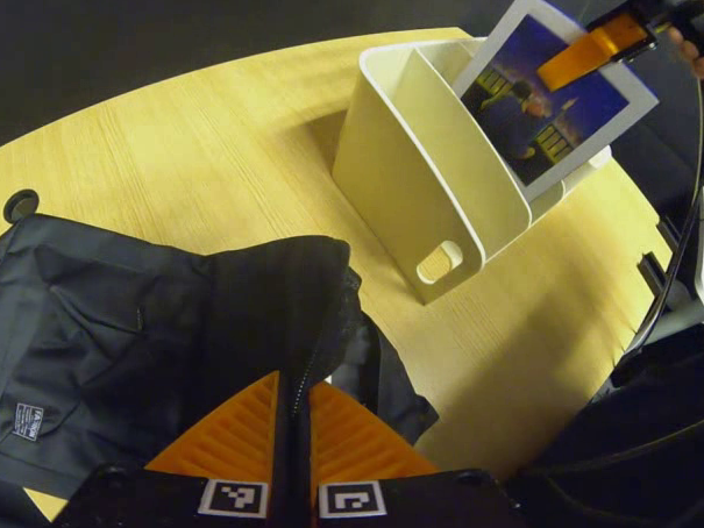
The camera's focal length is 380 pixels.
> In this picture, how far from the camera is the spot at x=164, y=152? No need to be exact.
41 cm
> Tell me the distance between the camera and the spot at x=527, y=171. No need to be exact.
36 cm
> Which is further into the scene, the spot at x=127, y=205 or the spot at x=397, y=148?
The spot at x=127, y=205
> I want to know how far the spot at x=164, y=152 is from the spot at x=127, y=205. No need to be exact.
10 cm
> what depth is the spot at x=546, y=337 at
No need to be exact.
44 cm
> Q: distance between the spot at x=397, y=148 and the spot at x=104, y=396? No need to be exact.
35 cm
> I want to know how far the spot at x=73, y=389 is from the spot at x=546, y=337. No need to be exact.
53 cm
